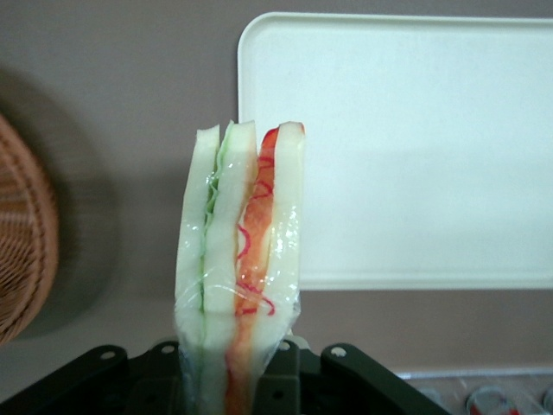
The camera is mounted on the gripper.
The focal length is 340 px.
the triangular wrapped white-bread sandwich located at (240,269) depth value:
119mm
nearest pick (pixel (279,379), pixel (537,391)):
Pixel (279,379)
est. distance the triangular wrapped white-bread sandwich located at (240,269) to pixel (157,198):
251mm
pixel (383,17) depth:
301mm
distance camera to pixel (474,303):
385mm
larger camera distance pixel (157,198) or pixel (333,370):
Pixel (157,198)
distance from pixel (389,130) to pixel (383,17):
101mm
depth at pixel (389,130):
328mm
